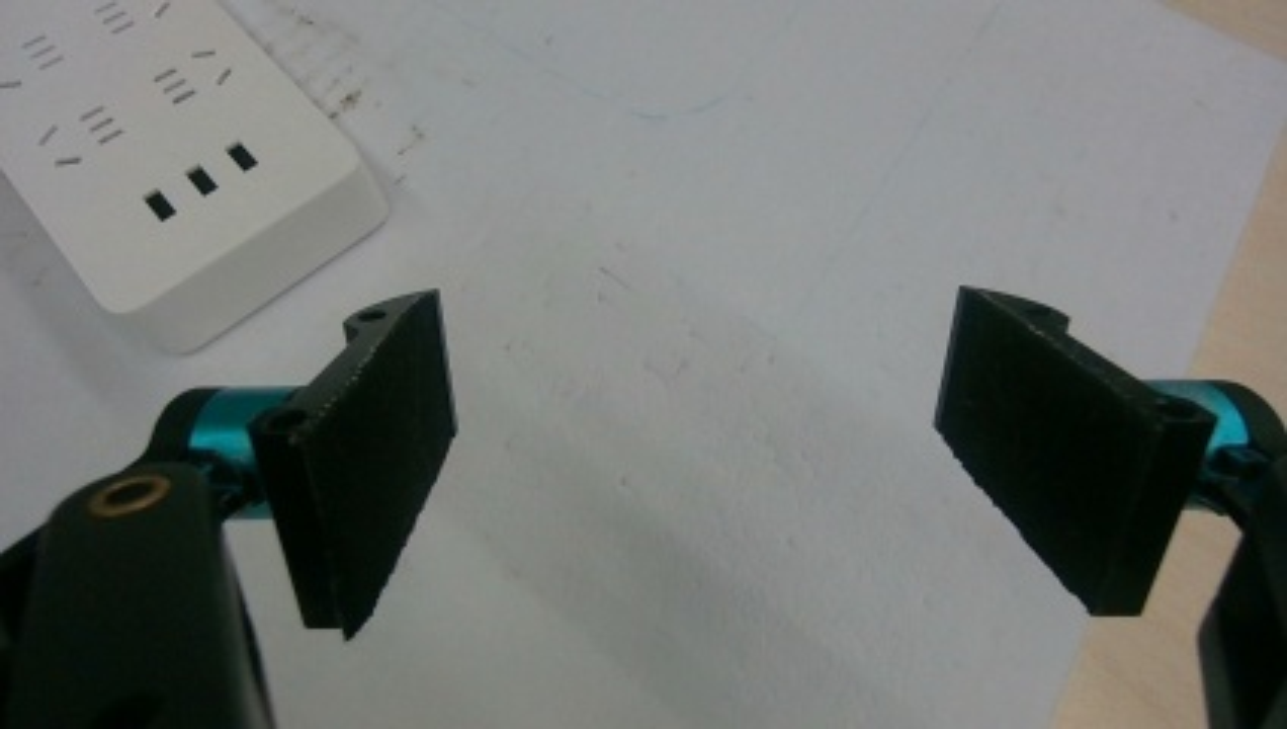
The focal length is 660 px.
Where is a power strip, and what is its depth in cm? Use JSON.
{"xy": [183, 168], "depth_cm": 20.6}
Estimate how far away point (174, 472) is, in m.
0.070
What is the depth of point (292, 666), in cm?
17.8
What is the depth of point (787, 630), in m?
0.186
